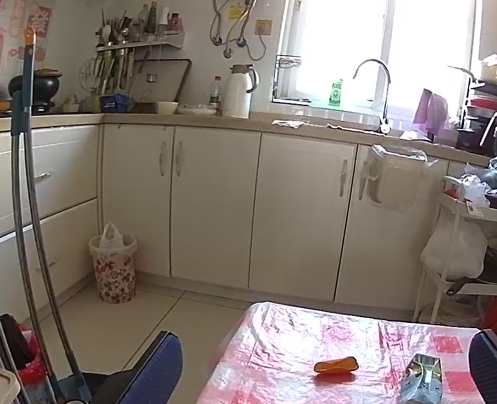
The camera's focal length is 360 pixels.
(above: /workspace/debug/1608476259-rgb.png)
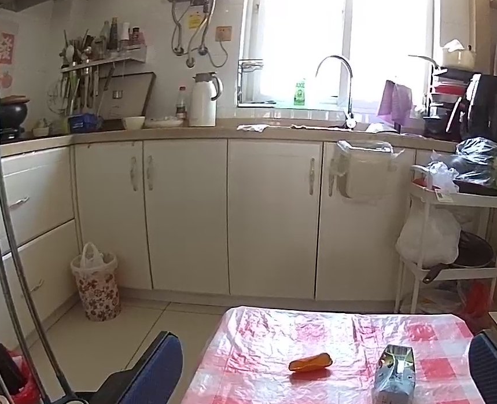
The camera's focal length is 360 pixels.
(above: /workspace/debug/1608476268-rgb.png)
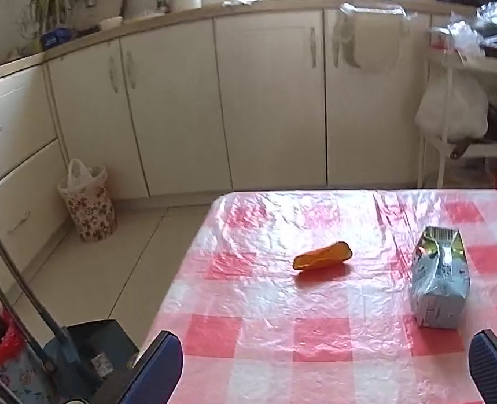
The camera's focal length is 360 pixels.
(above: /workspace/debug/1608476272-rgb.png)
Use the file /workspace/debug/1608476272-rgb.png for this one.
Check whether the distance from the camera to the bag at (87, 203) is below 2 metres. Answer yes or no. yes
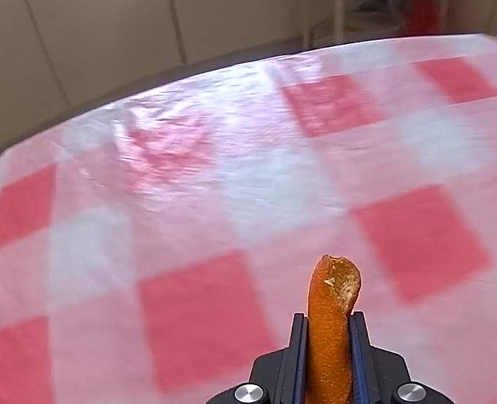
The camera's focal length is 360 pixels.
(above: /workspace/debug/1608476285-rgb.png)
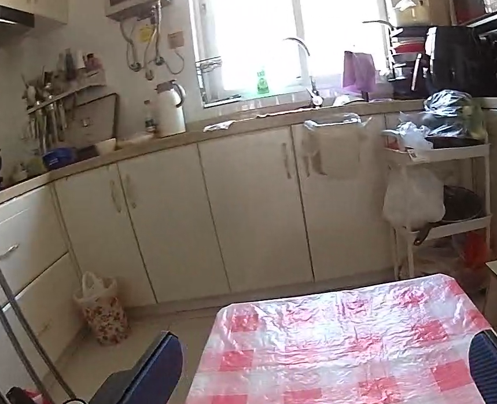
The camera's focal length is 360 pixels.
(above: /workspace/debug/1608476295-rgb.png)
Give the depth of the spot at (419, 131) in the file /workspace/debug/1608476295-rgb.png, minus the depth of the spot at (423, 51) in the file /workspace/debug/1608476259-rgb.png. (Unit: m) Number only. -0.66
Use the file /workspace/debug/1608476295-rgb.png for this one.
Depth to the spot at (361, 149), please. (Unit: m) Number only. 1.30
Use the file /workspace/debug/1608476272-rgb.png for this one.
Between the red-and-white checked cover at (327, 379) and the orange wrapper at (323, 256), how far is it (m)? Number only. 0.16
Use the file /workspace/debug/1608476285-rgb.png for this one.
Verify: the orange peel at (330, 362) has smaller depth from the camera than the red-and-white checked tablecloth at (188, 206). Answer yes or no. yes
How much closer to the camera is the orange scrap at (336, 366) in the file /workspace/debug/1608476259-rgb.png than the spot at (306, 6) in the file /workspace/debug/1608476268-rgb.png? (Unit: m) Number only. 1.32
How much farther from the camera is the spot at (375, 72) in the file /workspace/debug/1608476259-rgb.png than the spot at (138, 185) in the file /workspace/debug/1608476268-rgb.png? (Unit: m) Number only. 0.27
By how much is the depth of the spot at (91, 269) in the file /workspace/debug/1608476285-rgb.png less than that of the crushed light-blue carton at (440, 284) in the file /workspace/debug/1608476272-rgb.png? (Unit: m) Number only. 0.13
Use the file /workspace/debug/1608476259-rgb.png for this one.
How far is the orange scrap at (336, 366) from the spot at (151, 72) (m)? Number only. 1.81
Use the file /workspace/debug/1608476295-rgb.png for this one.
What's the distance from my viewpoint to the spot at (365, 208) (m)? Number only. 1.36
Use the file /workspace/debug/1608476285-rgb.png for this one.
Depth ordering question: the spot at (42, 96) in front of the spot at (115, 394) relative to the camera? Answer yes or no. no
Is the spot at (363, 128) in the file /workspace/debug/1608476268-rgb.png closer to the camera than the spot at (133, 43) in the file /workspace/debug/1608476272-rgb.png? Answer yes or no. no
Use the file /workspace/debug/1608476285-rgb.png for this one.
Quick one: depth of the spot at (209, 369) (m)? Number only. 0.13
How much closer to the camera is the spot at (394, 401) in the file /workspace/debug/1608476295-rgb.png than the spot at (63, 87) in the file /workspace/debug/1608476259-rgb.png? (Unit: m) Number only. 1.45
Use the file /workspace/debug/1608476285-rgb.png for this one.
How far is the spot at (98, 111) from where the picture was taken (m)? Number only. 0.25
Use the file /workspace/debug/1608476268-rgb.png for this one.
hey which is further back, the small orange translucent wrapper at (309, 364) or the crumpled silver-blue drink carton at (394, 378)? small orange translucent wrapper
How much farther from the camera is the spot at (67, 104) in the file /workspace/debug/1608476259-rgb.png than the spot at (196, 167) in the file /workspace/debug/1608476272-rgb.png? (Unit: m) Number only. 0.35
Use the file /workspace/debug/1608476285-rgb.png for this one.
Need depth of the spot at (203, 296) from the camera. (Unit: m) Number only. 0.15
